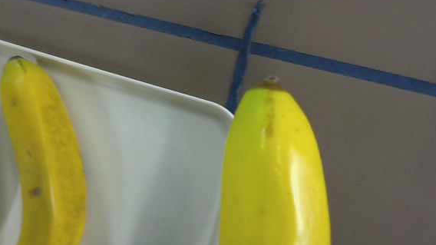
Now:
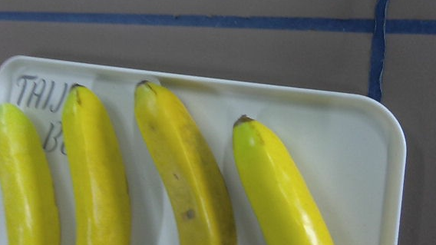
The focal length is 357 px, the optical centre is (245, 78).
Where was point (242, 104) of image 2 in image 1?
[113, 95]
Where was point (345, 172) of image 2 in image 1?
[193, 169]
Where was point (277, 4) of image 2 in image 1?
[163, 8]
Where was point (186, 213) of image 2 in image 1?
[33, 190]
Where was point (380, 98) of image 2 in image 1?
[234, 108]
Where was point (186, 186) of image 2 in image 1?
[37, 164]
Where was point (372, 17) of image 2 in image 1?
[241, 37]
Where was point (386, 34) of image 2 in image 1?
[250, 54]
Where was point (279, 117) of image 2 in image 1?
[145, 112]
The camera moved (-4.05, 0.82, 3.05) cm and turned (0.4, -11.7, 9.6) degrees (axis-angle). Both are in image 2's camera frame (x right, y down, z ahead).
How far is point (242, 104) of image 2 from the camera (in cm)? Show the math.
In image 1: (113, 95)
Lens distortion: small
Without the rotation = (113, 95) rotated by (-0.4, 11.7, -9.6) degrees = (195, 111)
Parallax in x = 195 − 242 = -47 px
Pixels from centre = 195 − 245 = -50 px
Depth = (focal length × move right − pixels from centre × move ahead) / parallax = (357 × (-4.05) − (-50) × 3.05) / (-47) = (-1445.85 − (-152.5)) / (-47) = -1293.35 / (-47) = 27.5 cm
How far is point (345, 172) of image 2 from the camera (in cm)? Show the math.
In image 1: (193, 169)
Lens distortion: small
Without the rotation = (193, 169) rotated by (-0.4, 11.7, -9.6) degrees = (282, 173)
Parallax in x = 282 − 345 = -63 px
Pixels from centre = 282 − 245 = 37 px
Depth = (focal length × move right − pixels from centre × move ahead) / parallax = (357 × (-4.05) − 37 × 3.05) / (-63) = (-1445.85 − 112.85) / (-63) = -1558.7 / (-63) = 24.7 cm
